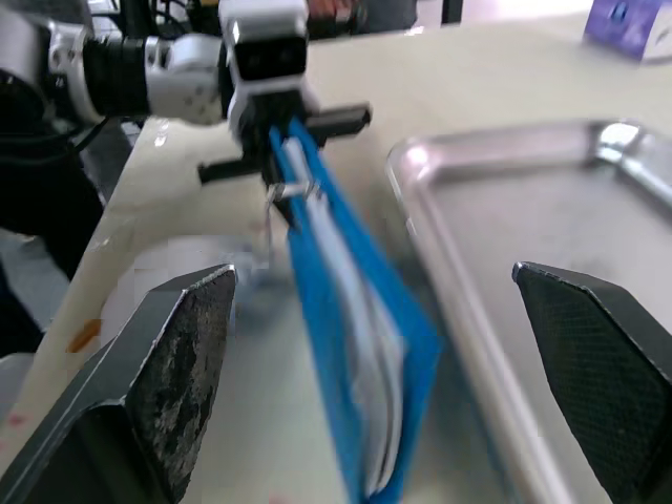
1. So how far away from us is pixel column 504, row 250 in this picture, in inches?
About 10.0 in
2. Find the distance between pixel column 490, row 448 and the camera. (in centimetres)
About 16.0 cm
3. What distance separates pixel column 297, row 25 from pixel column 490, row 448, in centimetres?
About 22.9 cm
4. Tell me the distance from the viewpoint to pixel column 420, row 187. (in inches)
About 11.9 in
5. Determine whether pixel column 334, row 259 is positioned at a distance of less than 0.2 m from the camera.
Yes
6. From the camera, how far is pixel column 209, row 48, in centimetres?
About 30.6 cm
